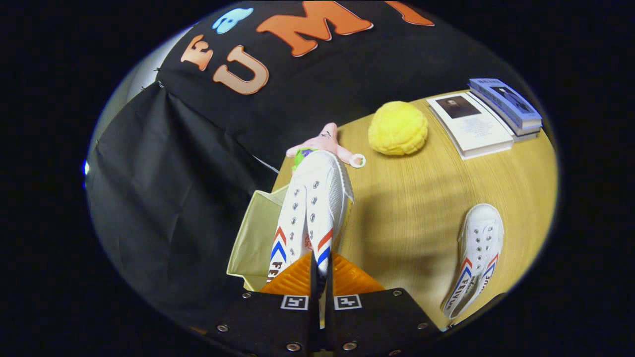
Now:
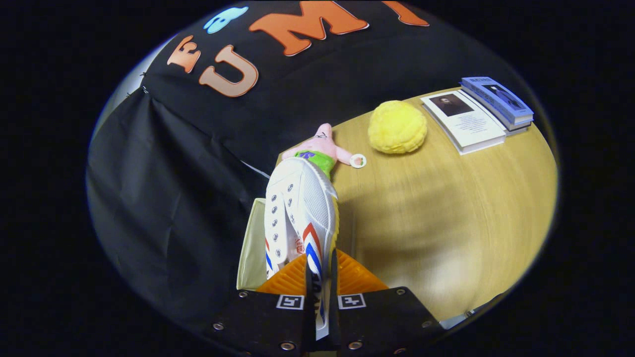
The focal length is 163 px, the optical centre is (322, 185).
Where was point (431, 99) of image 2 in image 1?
[438, 101]
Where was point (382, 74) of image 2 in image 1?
[390, 74]
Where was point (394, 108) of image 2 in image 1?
[395, 109]
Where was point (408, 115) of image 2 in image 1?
[408, 116]
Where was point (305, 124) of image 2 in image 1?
[310, 122]
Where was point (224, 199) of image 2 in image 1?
[233, 191]
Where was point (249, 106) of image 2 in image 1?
[260, 104]
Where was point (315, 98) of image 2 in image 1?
[324, 97]
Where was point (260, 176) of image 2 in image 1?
[270, 171]
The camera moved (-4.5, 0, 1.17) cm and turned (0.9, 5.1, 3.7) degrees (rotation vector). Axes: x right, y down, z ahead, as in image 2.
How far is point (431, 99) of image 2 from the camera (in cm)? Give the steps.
Same point in image 1: (438, 101)
Lens distortion: too large to triangulate
Depth ~ 36.5 cm
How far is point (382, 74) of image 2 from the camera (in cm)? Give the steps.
Same point in image 1: (390, 74)
Lens distortion: too large to triangulate
Depth ~ 45.0 cm
